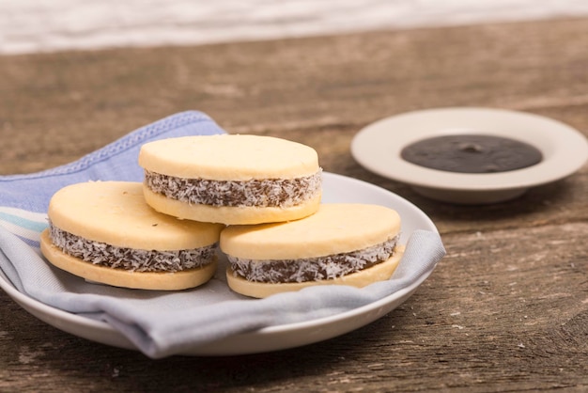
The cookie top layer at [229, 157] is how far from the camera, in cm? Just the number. 43.9
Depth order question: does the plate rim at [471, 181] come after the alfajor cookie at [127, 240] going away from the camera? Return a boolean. True
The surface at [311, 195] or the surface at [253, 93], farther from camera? surface at [253, 93]
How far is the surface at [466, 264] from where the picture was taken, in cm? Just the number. 49.6
